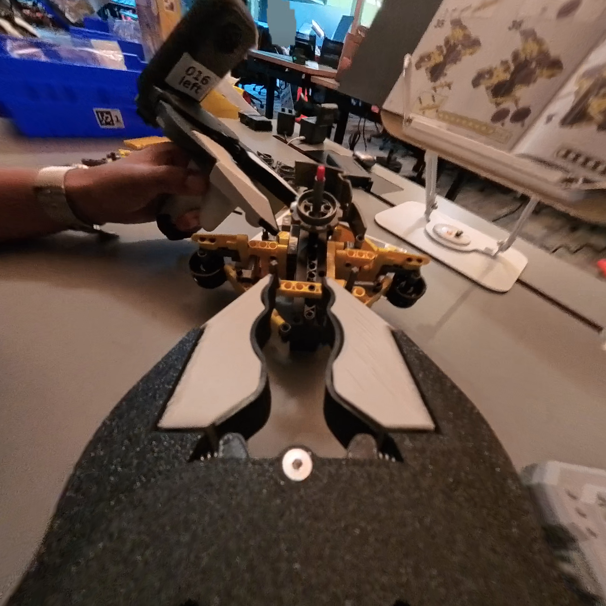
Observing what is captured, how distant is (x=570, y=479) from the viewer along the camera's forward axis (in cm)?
15.4

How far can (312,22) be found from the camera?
450.8 centimetres

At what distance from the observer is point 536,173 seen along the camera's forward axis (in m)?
0.25

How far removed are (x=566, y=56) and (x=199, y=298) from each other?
0.41 m

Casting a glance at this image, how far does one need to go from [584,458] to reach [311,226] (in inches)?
11.07

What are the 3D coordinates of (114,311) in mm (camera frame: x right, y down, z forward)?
(-163, 8, 220)

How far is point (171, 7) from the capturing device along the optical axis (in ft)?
2.36

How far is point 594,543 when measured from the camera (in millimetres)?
133

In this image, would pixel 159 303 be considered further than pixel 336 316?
Yes

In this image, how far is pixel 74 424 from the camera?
158mm

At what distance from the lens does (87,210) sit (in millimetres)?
239

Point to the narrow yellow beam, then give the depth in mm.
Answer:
[300,286], 173 mm

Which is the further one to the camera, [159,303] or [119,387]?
[159,303]

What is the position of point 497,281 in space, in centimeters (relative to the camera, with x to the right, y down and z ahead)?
(27.3, -3.0, 35.6)

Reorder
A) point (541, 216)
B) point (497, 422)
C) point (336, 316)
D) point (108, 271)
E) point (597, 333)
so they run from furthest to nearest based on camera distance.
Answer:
point (541, 216)
point (597, 333)
point (108, 271)
point (497, 422)
point (336, 316)

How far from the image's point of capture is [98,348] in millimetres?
195

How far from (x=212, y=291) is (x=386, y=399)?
0.22 meters

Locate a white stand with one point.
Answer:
[459, 249]

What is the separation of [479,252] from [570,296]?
0.431 feet
